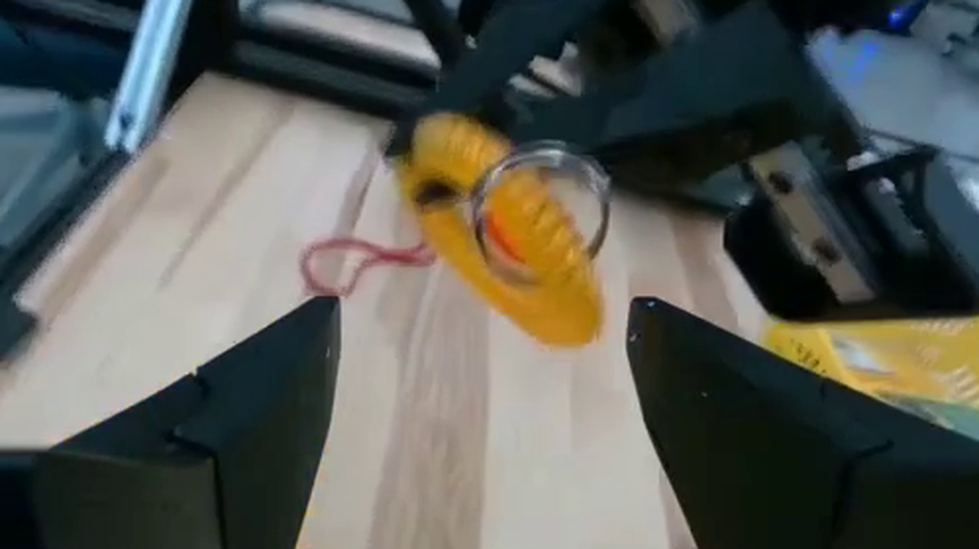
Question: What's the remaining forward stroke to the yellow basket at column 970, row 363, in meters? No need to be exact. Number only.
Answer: 0.24

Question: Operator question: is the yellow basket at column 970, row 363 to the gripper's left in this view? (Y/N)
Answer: N.

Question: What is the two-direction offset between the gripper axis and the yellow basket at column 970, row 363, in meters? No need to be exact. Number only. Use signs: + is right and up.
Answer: [0.33, -0.17]

